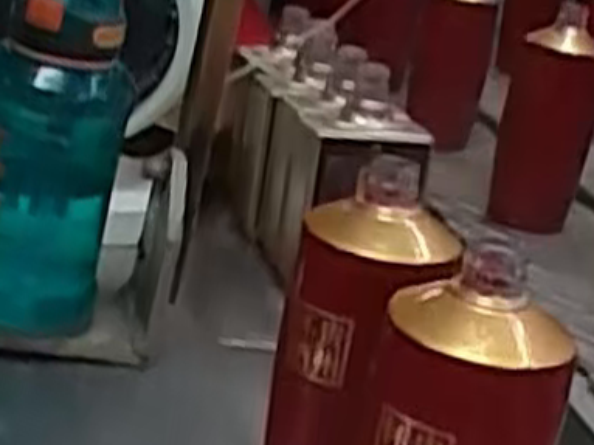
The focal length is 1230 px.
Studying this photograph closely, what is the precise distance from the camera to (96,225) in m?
0.756

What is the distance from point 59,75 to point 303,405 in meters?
0.232

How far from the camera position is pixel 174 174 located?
0.717m

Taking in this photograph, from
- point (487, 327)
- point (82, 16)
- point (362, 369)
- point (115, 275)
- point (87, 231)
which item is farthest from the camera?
point (115, 275)

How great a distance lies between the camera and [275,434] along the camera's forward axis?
62.4cm

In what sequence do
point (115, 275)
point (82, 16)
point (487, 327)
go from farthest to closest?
point (115, 275) → point (82, 16) → point (487, 327)

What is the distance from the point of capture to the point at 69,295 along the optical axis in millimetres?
759

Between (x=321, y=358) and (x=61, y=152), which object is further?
(x=61, y=152)

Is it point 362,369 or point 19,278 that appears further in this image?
point 19,278

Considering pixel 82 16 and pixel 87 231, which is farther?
pixel 87 231

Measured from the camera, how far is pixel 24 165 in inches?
29.17

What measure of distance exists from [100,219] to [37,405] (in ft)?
0.384

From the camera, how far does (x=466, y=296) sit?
495 millimetres

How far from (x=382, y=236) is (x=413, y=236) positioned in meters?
0.018

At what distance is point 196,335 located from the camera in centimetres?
85.3

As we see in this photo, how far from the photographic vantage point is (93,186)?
2.418ft

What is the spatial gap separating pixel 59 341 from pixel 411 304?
30.0cm

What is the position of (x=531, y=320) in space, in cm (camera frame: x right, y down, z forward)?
(9.3, 3.9, 48.7)

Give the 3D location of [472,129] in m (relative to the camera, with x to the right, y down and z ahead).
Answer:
(0.197, -0.105, 1.379)

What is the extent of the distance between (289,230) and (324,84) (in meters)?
0.110

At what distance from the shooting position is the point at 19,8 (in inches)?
27.68

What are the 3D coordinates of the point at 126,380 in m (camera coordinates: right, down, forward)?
(-0.106, 0.098, 0.767)

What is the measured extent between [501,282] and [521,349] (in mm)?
27
